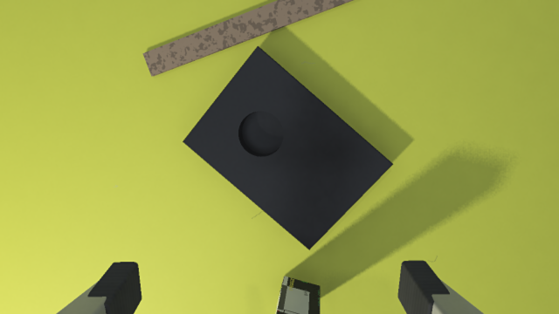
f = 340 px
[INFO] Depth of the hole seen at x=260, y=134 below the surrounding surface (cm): 1.1cm
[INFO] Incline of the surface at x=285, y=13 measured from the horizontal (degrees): 0 degrees
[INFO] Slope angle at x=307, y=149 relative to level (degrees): 0 degrees
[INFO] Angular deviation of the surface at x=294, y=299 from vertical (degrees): 0 degrees
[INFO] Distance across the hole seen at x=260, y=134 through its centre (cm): 2.9cm
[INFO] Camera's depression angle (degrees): 78 degrees
